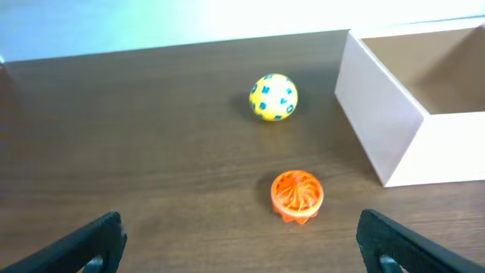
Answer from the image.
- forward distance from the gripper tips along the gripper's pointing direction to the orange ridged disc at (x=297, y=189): 12.8 centimeters
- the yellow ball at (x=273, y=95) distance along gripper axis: 24.1 centimeters
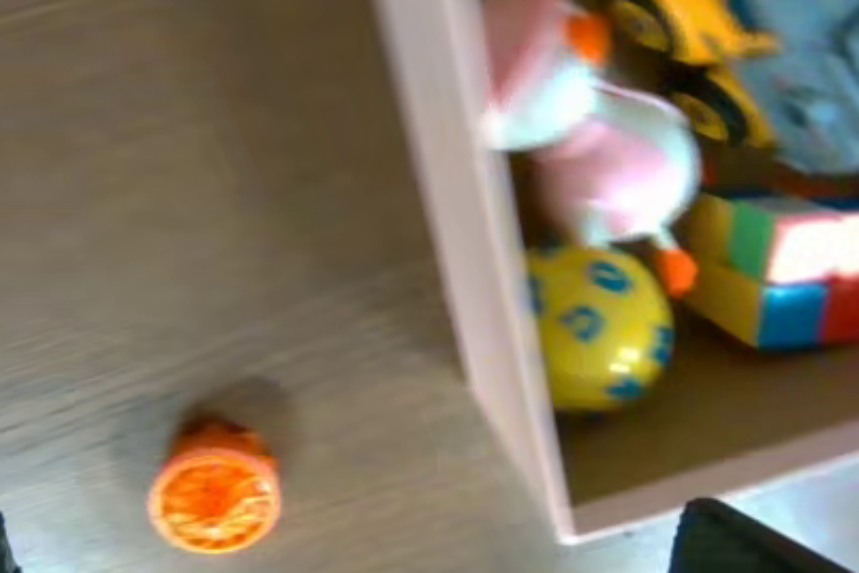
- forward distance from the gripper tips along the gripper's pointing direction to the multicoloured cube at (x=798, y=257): 15.1 centimeters
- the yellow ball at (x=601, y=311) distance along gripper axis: 13.6 centimeters
